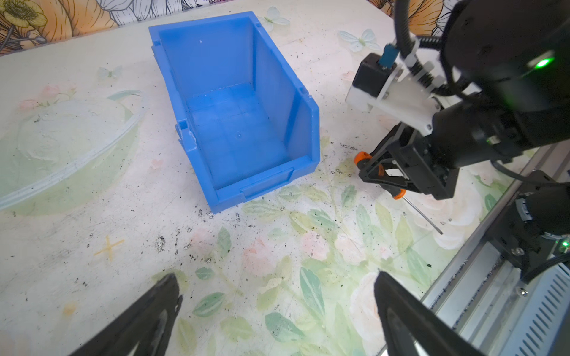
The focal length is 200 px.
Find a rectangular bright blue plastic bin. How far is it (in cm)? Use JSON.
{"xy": [246, 109], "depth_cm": 37.3}
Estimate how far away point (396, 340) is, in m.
0.081
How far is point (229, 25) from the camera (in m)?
0.308
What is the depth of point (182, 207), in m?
0.284
